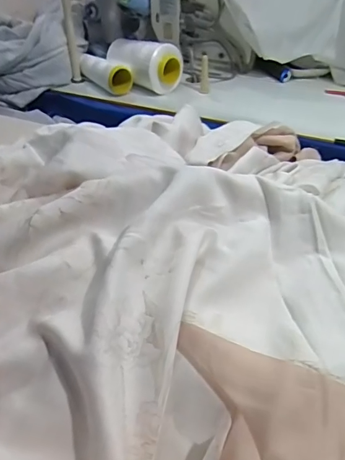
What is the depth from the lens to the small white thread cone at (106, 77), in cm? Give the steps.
Opposite edges: (80, 68), (133, 83)
True size across the view ≈ 11.4 cm
Apparent size = √((133 - 80)² + (83 - 68)²) = 55 px
Focal length ≈ 420 px
Distance from the camera = focal length × true size / apparent size = 420 × 11.4 / 55 = 87.1 cm
